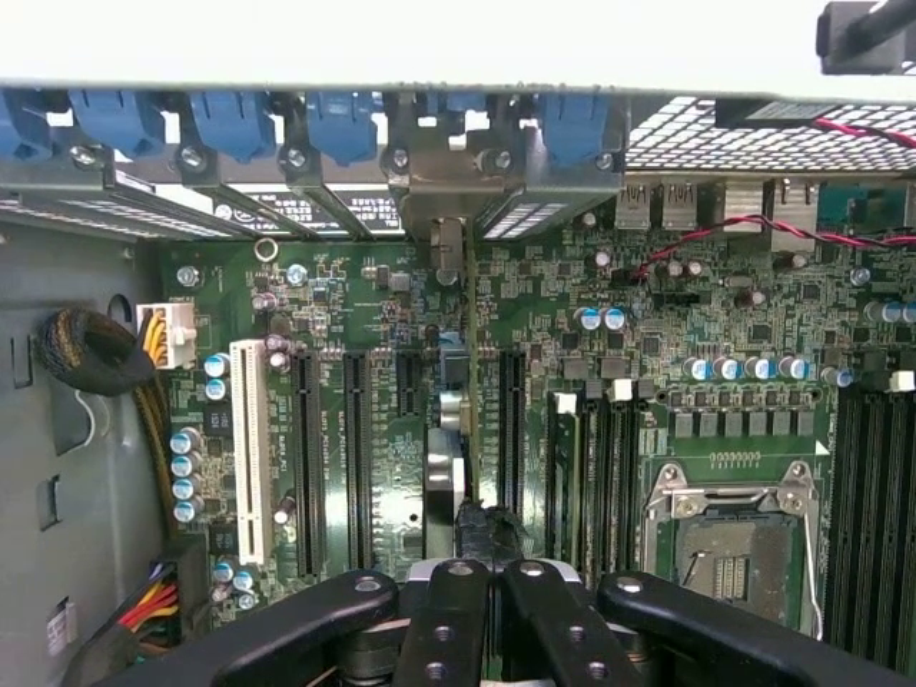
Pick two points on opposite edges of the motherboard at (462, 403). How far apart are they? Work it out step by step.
True span ~ 27.4 cm
Endpoints: (170, 396), (837, 412)
Apparent span = sqrt((837 - 170)**2 + (412 - 396)**2) = 667 px
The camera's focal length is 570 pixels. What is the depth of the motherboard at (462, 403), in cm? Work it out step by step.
Depth = focal length * true span / apparent span = 570 * 27.4 / 667 = 23.4 cm
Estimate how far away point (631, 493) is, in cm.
23.3
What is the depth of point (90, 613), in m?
0.182
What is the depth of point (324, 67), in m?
0.071
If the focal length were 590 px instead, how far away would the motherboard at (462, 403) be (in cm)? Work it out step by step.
Depth = focal length * true span / apparent span = 590 * 27.4 / 667 = 24.2 cm
